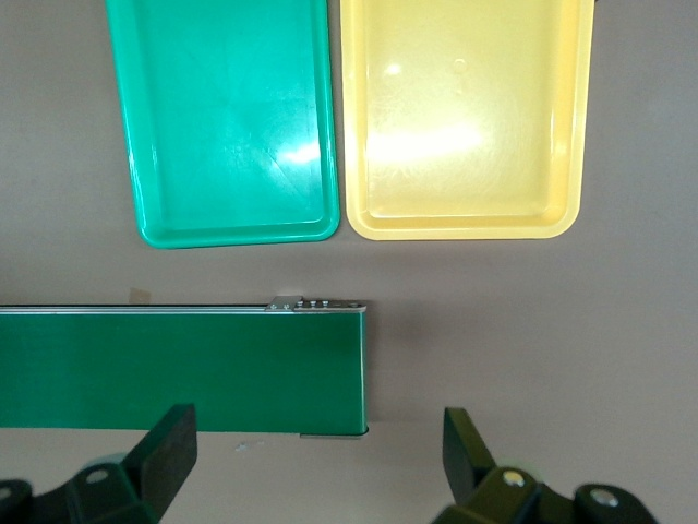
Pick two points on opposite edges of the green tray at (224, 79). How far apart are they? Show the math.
Real size ≈ 25.1 cm
Opposite edges: (124, 125), (332, 113)
Size in the image = √((332 - 124)² + (125 - 113)²) = 208 px
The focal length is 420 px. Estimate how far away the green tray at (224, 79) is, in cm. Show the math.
Distance = focal length × real size / size in the image = 420 × 25.1 / 208 = 50.7 cm
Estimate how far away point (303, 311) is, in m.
0.48
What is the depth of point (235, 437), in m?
0.59
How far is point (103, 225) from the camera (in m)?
0.55
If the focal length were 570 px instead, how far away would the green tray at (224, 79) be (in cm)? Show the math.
Distance = focal length × real size / size in the image = 570 × 25.1 / 208 = 68.8 cm
